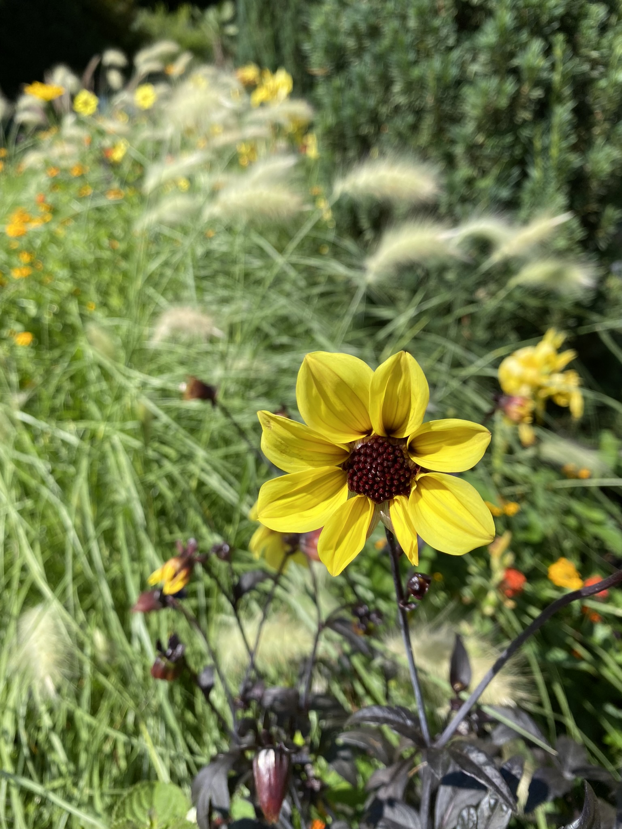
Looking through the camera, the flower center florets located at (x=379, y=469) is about 8.6 in away.
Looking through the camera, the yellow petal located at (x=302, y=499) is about 8.8 in away.
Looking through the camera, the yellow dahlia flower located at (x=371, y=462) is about 8.7 in away.
